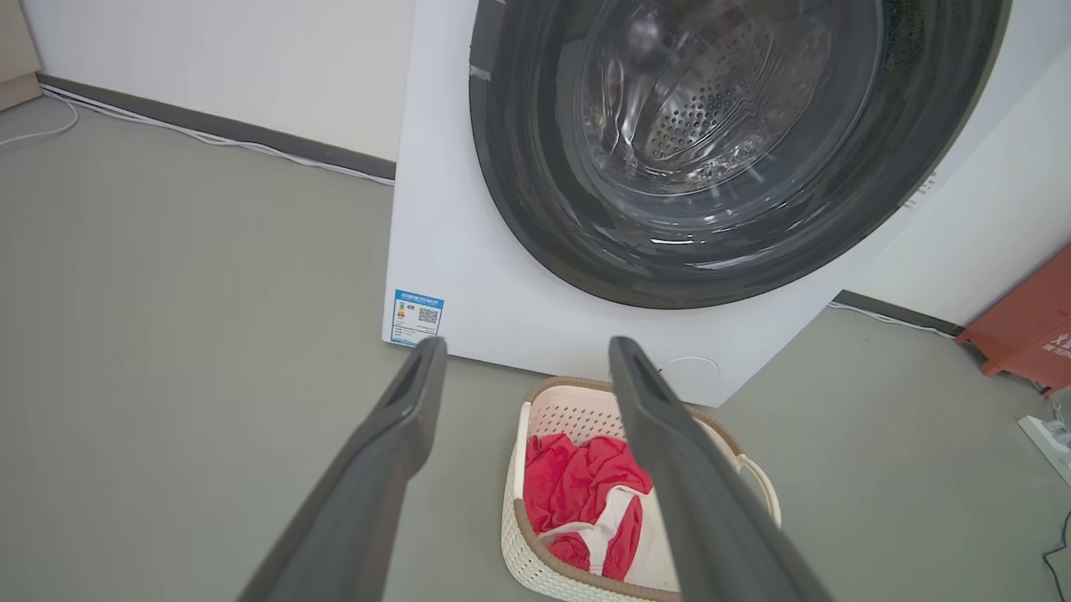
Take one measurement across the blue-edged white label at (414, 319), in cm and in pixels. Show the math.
Physical span ≈ 6.5 cm
Endpoints: (393, 316), (438, 323)
Span in pixels = sqrt((438 - 393)^2 + (323 - 316)^2) = 46 px
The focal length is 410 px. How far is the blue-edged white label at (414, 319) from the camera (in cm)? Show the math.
Depth = focal length * physical span / span in pixels = 410 * 6.5 / 46 = 57.9 cm
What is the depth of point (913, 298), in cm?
116.8
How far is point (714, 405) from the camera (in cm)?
72.7
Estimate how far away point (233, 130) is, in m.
0.99
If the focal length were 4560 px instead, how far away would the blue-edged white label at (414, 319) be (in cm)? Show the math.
Depth = focal length * physical span / span in pixels = 4560 * 6.5 / 46 = 644.3 cm
